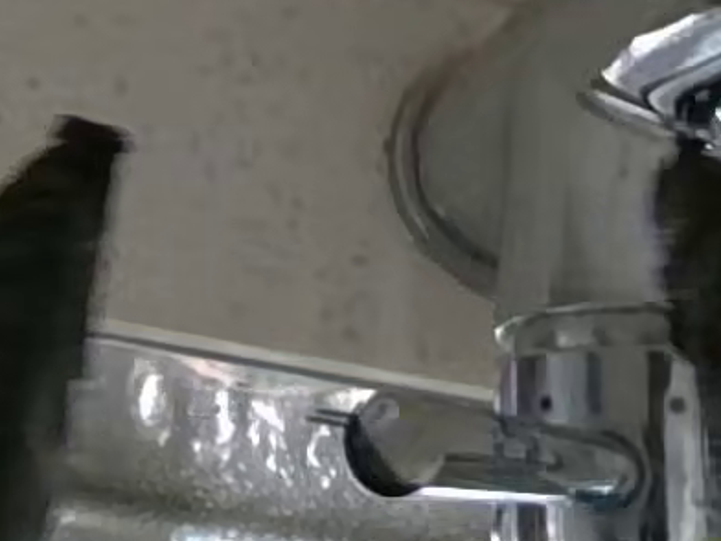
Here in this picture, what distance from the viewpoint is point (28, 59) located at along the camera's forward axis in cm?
22.0

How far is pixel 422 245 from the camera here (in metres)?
0.235

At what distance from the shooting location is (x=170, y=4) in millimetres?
231

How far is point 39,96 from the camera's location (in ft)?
0.720

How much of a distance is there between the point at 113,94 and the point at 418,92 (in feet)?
0.198

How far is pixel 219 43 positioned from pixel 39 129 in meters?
0.039

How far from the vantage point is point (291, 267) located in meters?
0.227

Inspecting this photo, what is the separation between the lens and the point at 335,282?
23.0 cm

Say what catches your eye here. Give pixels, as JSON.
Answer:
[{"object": "chrome lever", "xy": [492, 460]}]

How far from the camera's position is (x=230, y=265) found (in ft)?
0.735

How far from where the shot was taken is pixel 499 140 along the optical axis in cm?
20.3

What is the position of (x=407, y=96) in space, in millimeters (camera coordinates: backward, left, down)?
(-240, -9, -34)

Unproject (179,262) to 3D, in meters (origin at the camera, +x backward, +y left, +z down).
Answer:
(-0.221, 0.034, -0.002)
